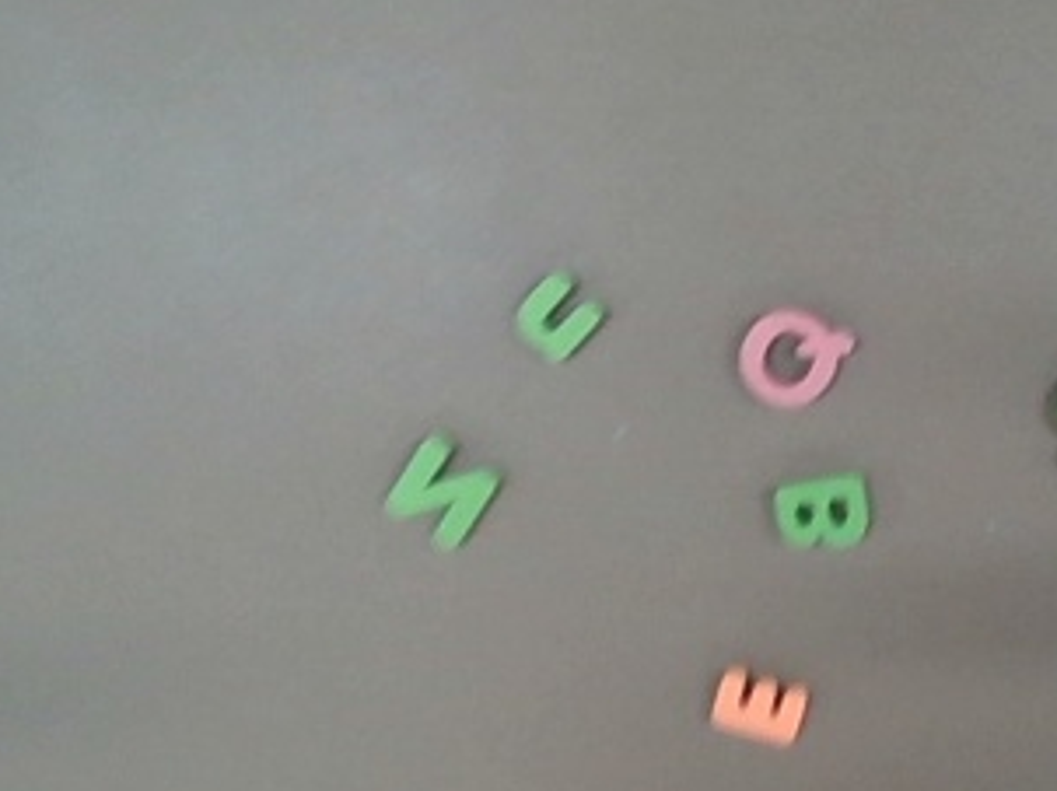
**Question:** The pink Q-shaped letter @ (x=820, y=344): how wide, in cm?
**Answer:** 3

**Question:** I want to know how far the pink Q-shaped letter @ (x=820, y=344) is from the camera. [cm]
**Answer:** 47

